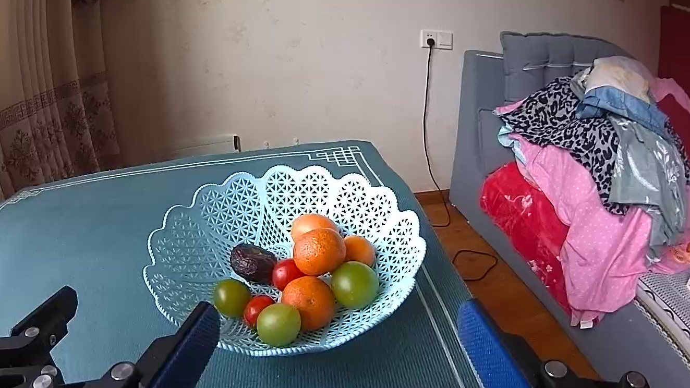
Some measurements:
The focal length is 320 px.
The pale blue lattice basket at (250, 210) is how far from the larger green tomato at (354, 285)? 15.2 cm
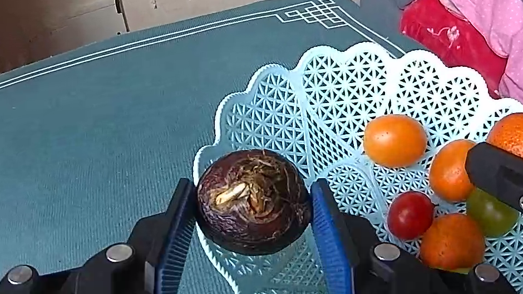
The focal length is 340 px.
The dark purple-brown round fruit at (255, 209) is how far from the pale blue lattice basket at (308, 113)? 13.7 cm
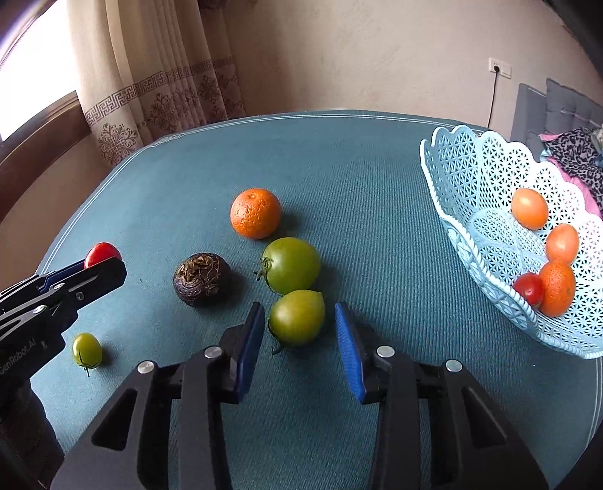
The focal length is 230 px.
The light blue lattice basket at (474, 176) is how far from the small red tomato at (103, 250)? 30.2 cm
